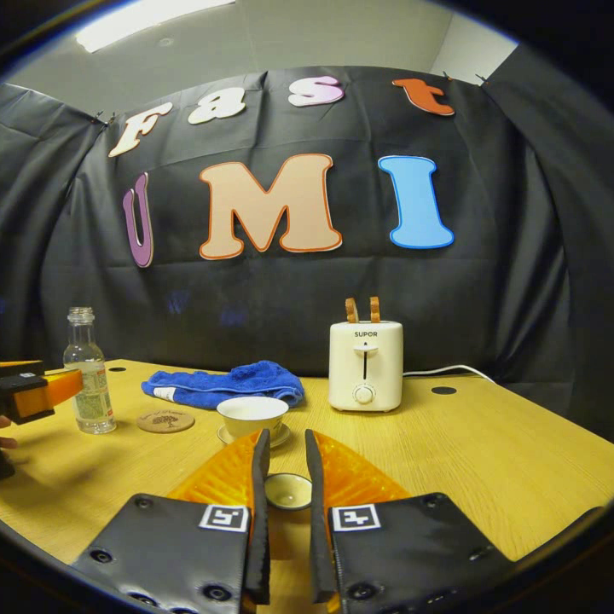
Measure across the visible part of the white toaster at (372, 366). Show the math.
Actual span ~ 12.3 cm
Endpoints: (329, 366), (402, 366)
Span in the image = 402 - 329 = 73 px
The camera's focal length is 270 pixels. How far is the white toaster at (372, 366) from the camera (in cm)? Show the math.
Depth = focal length * actual span / span in the image = 270 * 12.3 / 73 = 45.5 cm
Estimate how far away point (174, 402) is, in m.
0.48
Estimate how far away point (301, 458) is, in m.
0.29
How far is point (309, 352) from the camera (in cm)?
69.9
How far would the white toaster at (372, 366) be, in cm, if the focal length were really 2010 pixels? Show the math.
Depth = focal length * actual span / span in the image = 2010 * 12.3 / 73 = 338.7 cm
